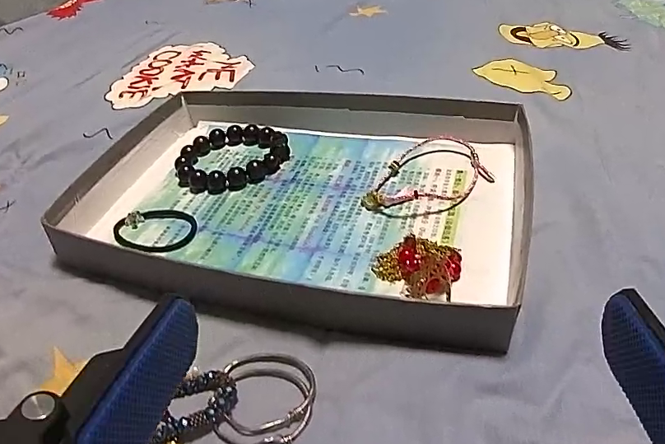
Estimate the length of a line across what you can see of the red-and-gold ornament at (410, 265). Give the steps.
Real size: about 4.9 cm
Opposite edges: (377, 255), (458, 280)
Size in the image = sqrt((458 - 377)^2 + (280 - 255)^2) = 85 px
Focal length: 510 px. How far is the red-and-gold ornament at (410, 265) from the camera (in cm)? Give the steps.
Depth = focal length * real size / size in the image = 510 * 4.9 / 85 = 29.4 cm
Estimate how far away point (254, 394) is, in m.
0.213
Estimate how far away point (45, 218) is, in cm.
27.3
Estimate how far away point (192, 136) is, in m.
0.415
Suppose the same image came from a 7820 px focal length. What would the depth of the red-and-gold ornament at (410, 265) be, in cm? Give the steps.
Depth = focal length * real size / size in the image = 7820 * 4.9 / 85 = 450.8 cm
